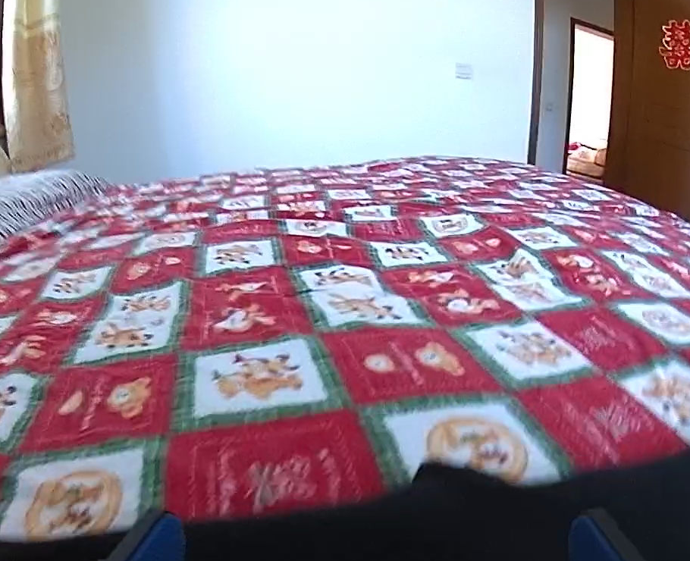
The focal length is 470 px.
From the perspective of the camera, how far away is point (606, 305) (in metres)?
0.387

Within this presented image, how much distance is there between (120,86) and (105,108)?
12.9cm

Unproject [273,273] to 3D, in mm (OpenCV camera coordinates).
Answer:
(-69, -8, 449)

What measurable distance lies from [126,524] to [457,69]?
8.434ft

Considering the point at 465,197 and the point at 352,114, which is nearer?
the point at 465,197

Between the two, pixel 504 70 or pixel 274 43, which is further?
pixel 504 70

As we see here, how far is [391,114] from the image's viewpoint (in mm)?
2320

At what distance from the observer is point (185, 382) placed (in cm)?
26.3

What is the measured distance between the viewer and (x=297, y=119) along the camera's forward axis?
2.237 m

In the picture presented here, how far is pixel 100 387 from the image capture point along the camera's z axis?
258 millimetres

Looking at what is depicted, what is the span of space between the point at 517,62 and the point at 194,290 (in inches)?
100.09

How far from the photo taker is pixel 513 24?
7.332ft

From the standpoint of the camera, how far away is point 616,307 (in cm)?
38.1

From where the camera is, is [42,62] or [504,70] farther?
[504,70]

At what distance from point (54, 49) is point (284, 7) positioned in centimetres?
111.1

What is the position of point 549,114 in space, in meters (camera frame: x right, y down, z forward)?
(1.927, -1.721, 4.047)

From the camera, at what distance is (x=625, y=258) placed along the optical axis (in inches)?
20.58

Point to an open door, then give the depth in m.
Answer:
(676,89), 2.088 m
